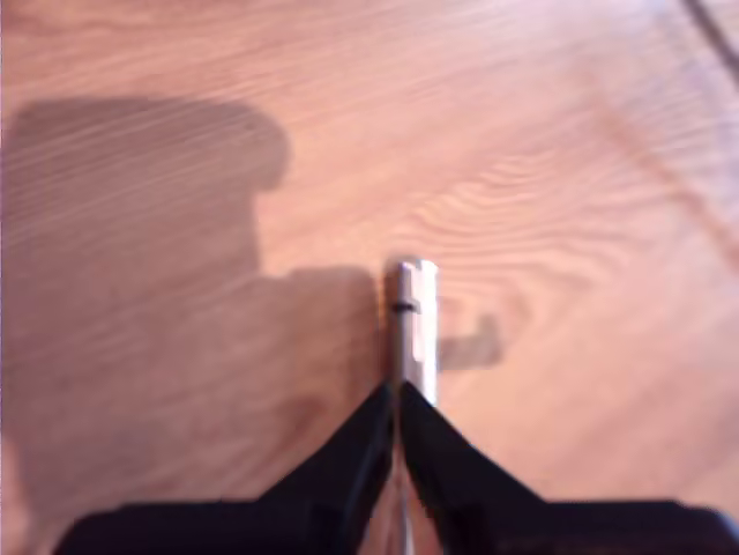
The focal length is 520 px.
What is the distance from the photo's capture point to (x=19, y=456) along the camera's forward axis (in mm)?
163

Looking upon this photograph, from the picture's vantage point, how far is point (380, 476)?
0.105 meters

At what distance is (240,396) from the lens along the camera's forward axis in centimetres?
18.0

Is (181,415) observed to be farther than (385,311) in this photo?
No

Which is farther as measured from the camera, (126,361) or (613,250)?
(613,250)

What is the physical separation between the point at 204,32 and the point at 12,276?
0.349ft

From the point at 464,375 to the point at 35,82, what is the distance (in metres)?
0.181

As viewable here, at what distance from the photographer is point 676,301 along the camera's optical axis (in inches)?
8.92

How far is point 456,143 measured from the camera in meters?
0.210

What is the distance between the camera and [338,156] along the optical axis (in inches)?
7.77

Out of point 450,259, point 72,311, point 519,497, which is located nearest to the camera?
point 519,497

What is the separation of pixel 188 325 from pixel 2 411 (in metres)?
0.060

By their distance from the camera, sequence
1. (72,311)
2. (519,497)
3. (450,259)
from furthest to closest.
(450,259), (72,311), (519,497)

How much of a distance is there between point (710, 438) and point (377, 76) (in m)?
0.204

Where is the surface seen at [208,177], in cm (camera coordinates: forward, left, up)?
(18.5, 6.2, 3.9)

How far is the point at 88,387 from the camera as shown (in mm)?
169

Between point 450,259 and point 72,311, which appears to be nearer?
point 72,311

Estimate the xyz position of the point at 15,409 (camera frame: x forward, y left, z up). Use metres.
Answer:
(0.164, 0.115, -0.038)

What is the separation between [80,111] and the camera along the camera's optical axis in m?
0.177

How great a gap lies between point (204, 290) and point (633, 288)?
0.172 metres

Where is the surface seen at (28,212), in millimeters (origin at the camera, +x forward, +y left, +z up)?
(170, 115, 25)

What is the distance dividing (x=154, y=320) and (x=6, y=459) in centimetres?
6.0

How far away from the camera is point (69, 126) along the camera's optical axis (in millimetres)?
176
